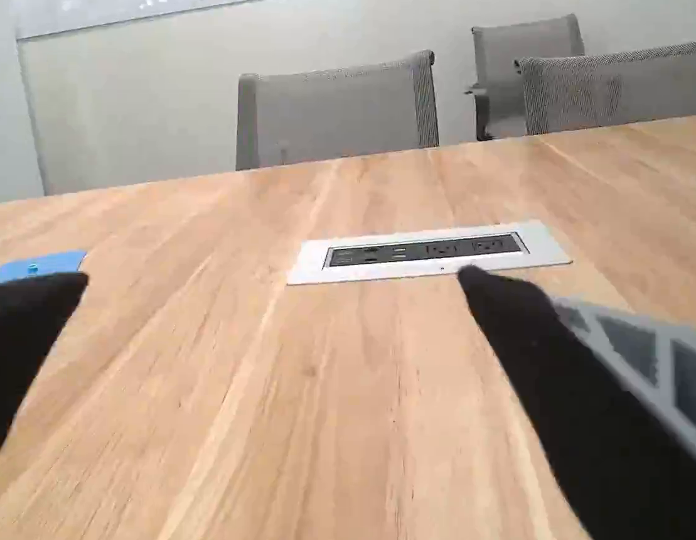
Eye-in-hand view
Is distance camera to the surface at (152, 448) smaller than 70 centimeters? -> yes
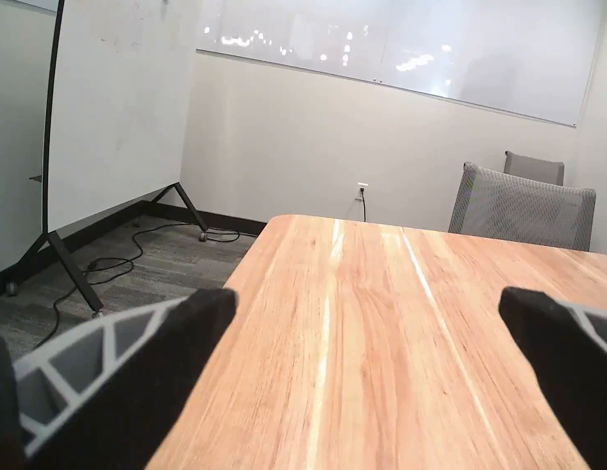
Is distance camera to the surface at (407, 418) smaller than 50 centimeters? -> yes
